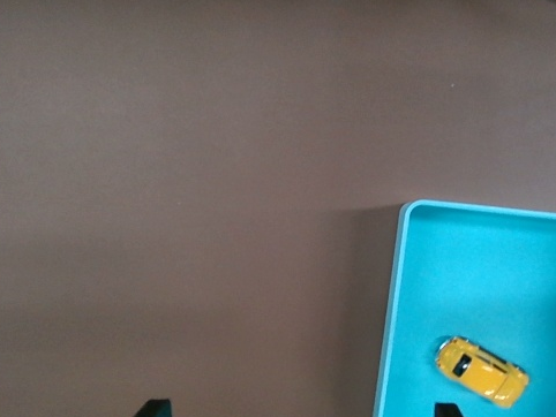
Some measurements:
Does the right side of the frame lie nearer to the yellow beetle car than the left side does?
yes
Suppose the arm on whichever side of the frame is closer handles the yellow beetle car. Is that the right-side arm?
yes
